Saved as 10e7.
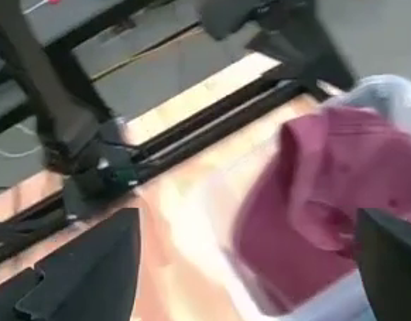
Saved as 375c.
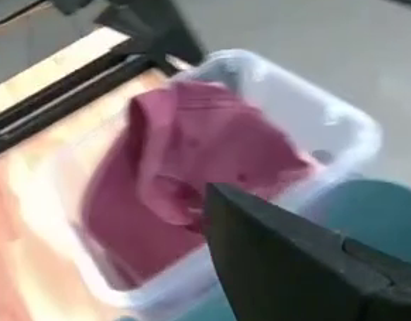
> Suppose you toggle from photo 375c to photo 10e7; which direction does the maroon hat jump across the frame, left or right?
Right
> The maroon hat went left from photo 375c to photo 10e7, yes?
No
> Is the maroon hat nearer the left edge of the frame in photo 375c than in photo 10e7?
Yes
